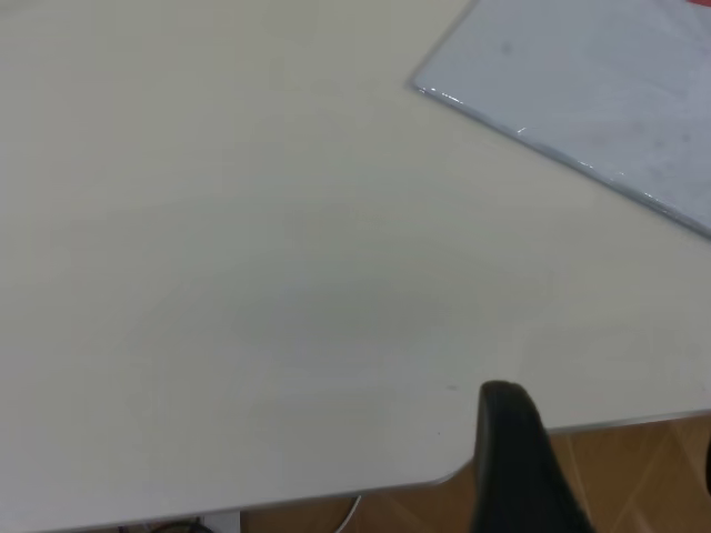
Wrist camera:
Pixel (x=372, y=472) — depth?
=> 455 mm
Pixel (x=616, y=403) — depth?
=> 474 mm
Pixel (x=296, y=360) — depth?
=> 488 mm
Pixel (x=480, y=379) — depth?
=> 482 mm
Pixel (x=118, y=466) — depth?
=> 456 mm
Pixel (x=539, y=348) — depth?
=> 492 mm
